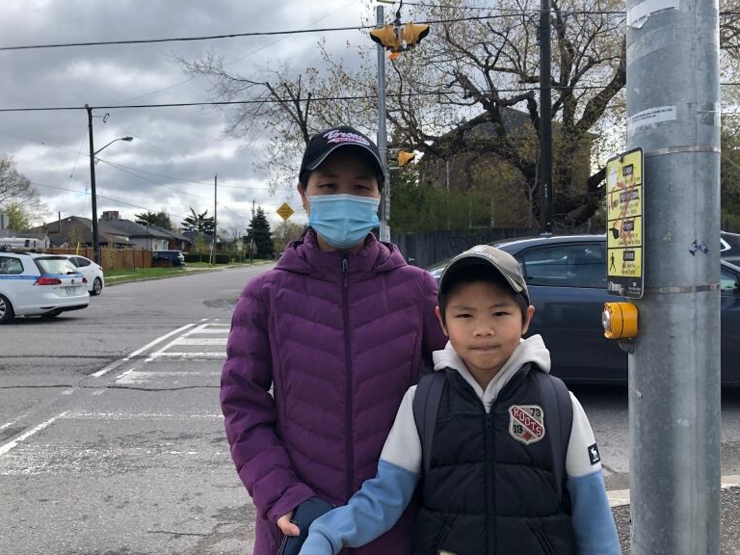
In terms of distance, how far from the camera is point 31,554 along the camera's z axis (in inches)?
136

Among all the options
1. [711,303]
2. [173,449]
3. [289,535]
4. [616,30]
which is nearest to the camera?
[289,535]

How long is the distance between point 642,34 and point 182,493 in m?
3.87

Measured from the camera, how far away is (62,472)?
15.4 feet

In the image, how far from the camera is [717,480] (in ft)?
6.95

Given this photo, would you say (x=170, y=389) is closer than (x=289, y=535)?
No

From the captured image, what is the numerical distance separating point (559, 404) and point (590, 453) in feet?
0.46

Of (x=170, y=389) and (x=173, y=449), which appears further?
(x=170, y=389)

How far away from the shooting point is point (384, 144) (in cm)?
1585

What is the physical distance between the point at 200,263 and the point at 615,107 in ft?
214

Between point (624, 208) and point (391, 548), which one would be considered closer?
point (391, 548)

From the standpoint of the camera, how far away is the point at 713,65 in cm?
206

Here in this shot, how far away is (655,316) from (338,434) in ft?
3.79

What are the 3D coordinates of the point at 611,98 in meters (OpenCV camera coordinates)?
(7.49, -5.55, 19.56)

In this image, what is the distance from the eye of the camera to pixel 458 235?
2006cm

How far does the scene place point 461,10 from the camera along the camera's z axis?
1954cm

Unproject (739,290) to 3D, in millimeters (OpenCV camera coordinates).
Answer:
(3418, 120, 5827)

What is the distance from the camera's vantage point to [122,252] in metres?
56.1

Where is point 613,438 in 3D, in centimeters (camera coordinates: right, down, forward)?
(205, 136, 531)

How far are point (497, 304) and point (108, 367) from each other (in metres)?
8.09

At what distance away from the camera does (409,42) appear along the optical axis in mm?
12027

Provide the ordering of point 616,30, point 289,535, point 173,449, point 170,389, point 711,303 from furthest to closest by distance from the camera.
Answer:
point 616,30, point 170,389, point 173,449, point 711,303, point 289,535

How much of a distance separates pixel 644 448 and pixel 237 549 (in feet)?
7.67
